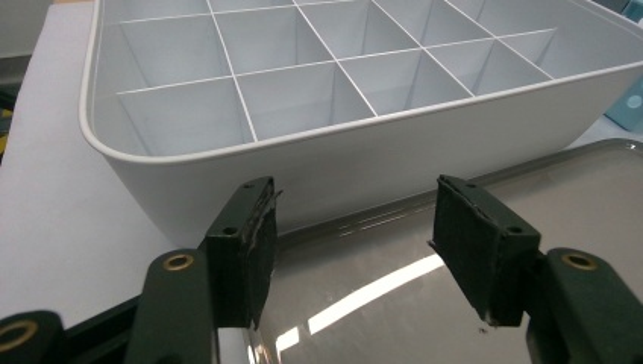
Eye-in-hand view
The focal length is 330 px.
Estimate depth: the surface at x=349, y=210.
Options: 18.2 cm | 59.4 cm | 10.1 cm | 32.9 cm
18.2 cm
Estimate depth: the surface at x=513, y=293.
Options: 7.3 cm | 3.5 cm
7.3 cm
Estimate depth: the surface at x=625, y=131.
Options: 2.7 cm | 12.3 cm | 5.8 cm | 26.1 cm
26.1 cm
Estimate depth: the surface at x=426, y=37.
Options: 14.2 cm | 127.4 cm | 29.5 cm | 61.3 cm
29.5 cm
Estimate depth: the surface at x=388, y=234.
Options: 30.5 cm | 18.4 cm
18.4 cm
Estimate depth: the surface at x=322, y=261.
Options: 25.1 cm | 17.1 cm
17.1 cm
